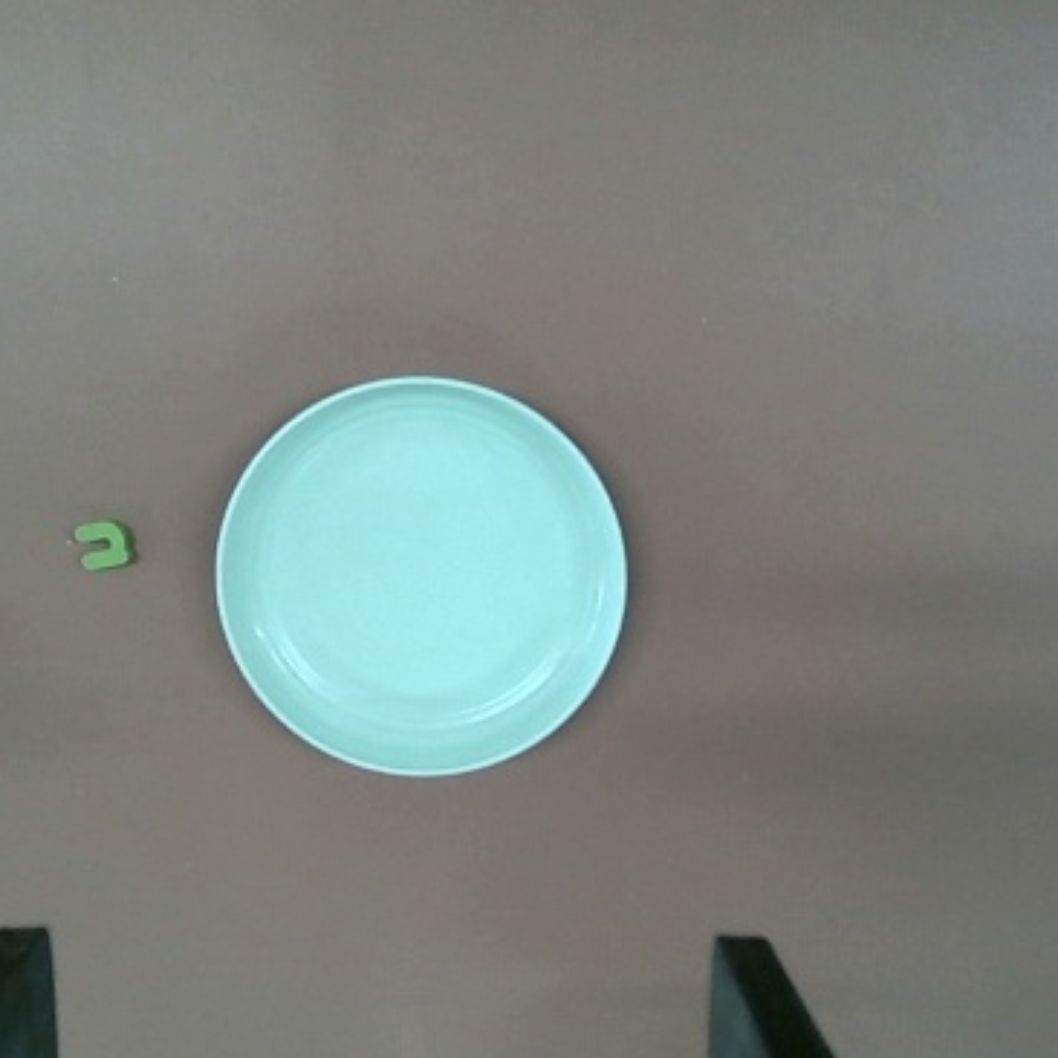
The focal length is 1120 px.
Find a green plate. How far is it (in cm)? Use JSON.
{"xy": [417, 556], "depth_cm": 55.8}
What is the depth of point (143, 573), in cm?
56.9
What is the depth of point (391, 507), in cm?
55.3
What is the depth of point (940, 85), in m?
0.510
